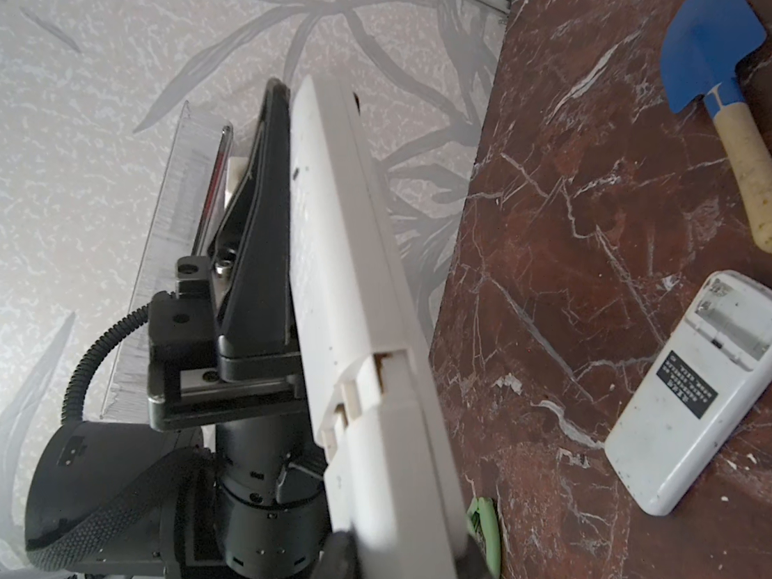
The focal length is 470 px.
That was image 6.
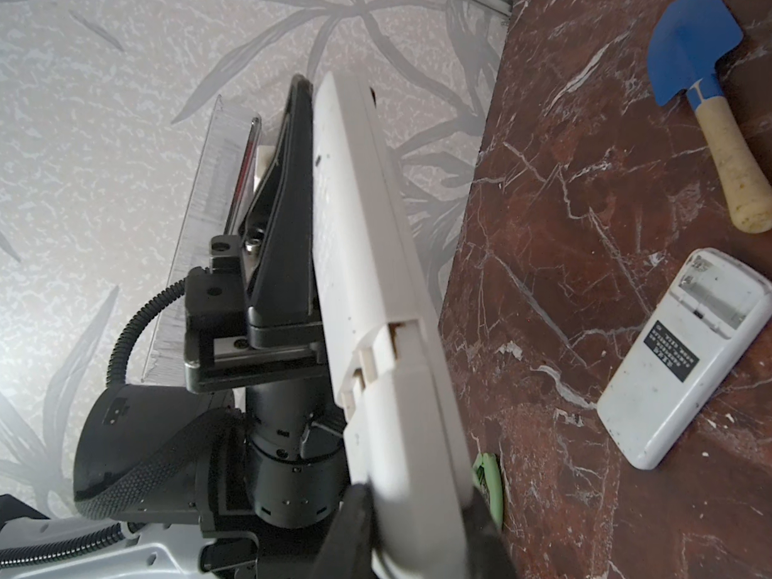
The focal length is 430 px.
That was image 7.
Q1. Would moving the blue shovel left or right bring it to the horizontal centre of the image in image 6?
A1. Left.

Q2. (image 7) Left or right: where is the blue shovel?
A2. Right.

